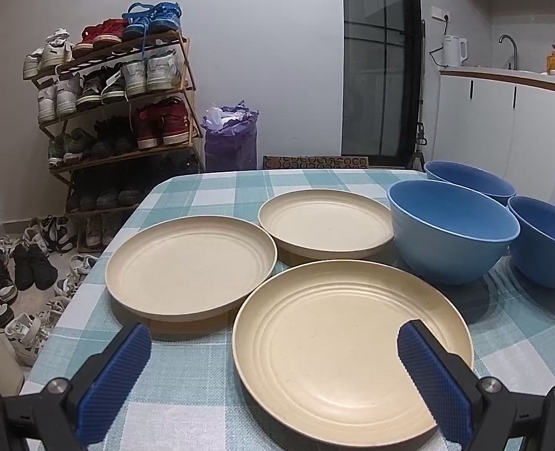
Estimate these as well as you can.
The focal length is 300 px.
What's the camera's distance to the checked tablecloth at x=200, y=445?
around 15.1 centimeters

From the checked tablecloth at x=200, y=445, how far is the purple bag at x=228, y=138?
around 89.4 centimeters

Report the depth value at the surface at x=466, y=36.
around 154.2 centimeters

